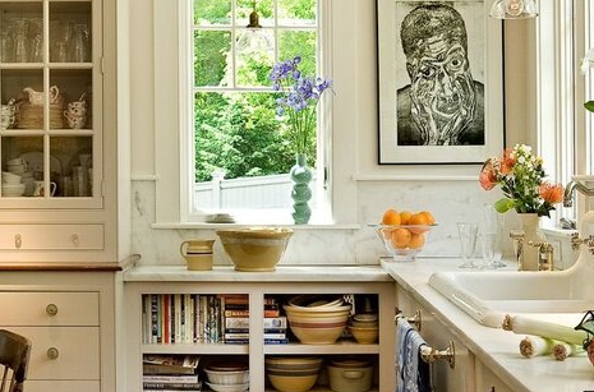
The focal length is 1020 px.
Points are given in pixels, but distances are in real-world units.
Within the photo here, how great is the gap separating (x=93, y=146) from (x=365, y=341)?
4.74 ft

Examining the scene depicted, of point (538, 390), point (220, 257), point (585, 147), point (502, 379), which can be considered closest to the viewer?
point (538, 390)

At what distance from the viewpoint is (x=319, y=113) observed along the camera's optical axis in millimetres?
4843

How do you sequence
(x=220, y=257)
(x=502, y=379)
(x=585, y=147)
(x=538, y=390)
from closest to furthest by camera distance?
1. (x=538, y=390)
2. (x=502, y=379)
3. (x=585, y=147)
4. (x=220, y=257)

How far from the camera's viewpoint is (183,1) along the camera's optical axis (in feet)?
15.6

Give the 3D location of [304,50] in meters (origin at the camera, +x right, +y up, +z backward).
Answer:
(0.03, 0.69, -4.87)

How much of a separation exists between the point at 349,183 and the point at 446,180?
1.48ft

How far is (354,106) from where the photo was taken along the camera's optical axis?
15.7 feet

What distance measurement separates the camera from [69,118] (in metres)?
4.31

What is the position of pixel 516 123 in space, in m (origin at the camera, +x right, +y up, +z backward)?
(1.01, 0.34, -4.83)

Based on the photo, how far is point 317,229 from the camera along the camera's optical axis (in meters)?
4.77

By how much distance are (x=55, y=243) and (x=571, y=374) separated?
2.74 metres

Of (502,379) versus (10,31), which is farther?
(10,31)

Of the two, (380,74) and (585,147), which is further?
(380,74)

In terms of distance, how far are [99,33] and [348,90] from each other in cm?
121

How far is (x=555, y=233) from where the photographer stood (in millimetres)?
4049

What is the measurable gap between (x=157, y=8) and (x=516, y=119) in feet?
5.72

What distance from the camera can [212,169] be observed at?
483cm

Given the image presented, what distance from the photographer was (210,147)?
484cm

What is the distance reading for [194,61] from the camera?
15.8ft

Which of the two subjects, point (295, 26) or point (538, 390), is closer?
point (538, 390)

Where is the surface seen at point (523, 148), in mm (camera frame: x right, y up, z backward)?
(893, 187, -4140)

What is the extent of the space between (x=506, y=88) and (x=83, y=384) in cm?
234
